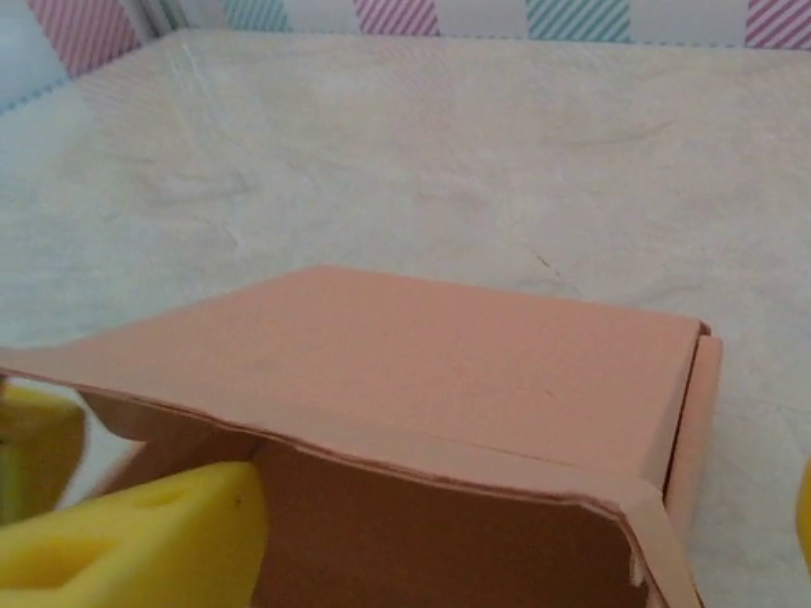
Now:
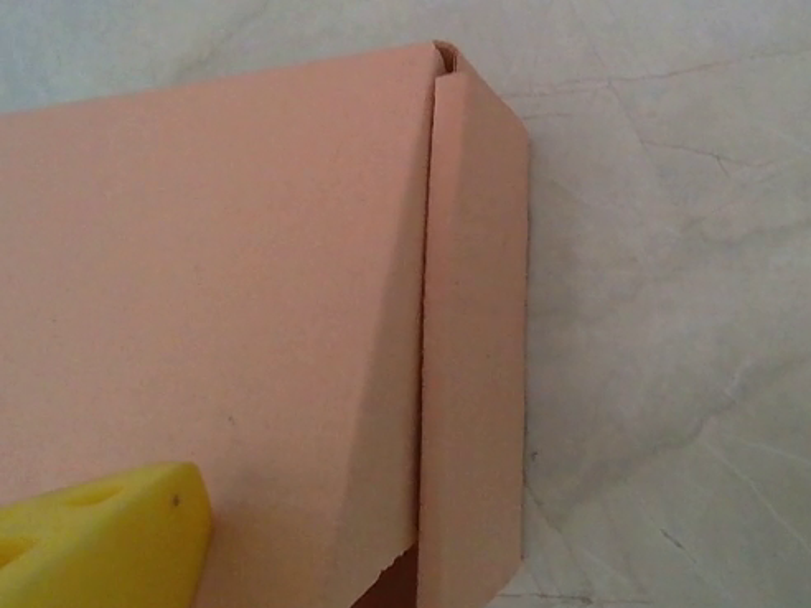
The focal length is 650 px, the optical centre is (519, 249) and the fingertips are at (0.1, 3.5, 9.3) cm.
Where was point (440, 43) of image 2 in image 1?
[702, 321]
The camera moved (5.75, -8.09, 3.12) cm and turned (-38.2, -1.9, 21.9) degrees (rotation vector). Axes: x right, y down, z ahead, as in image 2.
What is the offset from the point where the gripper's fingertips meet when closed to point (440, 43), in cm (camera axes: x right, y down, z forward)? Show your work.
Same point in image 1: (702, 321)
Lens distortion: small
With the camera's turn undone = (702, 321) rotated by (38.2, 1.9, -21.9) degrees = (687, -251)
Shift in y = -251 − 43 = -294 px
Pixels from centre = -251 − 249 = -500 px
Depth = (focal length × move down − pixels from centre × move ahead) ÷ shift = (650 × (-8.09) − (-500) × 3.12) ÷ (-294) = (-5258.5 − (-1560)) ÷ (-294) = -3698.5 ÷ (-294) = 12.6 cm
Right of the camera = (x − centre x) × depth ÷ focal length = (440 − 519) × 12.6 ÷ 650 = -1.5 cm
Down from the camera = (y − centre y) × depth ÷ focal length = (43 − 249) × 12.6 ÷ 650 = -4.0 cm
From the fingertips = (right, down, depth) − fingertips = (-1.5, -4.0, 12.6) − (0.1, 3.5, 9.3) = (-1.6, -7.5, 3.3) cm
Is that point where the fingertips would close? no
